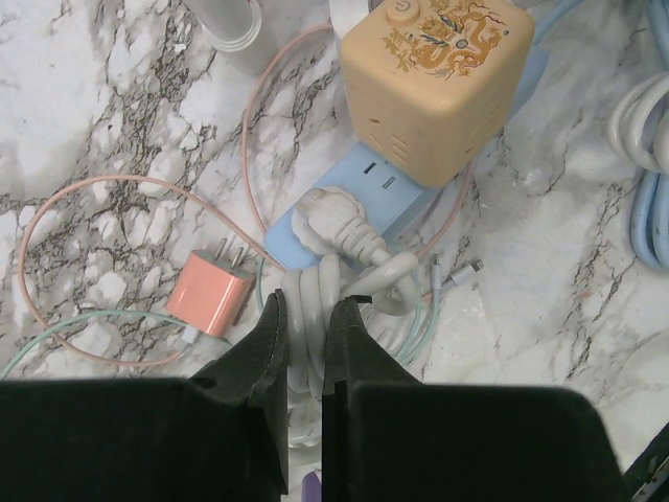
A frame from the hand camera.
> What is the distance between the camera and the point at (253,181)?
About 27.3 centimetres.
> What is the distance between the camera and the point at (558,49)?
About 24.4 centimetres.
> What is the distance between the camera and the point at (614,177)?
About 24.7 centimetres.
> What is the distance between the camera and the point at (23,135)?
About 28.8 centimetres.
